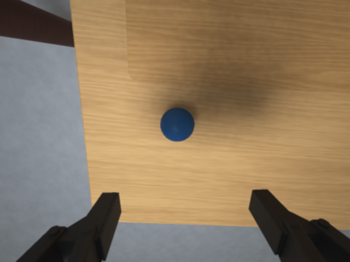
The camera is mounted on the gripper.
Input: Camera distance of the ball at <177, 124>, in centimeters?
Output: 19.0 centimeters.
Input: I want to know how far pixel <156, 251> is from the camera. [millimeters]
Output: 1242 millimeters.
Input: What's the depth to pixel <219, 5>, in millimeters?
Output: 182 millimeters.
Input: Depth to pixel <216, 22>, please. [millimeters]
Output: 188 millimeters.
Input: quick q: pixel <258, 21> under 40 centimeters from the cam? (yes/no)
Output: Yes.
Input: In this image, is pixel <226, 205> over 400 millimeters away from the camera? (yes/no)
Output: No.
